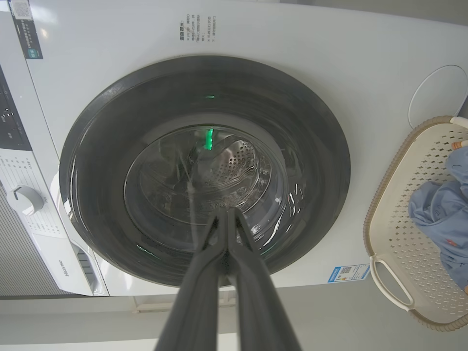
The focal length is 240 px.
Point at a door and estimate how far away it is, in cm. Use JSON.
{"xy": [104, 146], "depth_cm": 33.6}
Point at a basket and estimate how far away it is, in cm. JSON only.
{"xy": [400, 205], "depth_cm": 46.2}
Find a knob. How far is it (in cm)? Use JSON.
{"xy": [25, 199], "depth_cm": 40.3}
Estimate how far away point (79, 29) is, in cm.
29.6
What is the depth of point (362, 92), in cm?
36.7
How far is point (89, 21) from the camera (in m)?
0.29
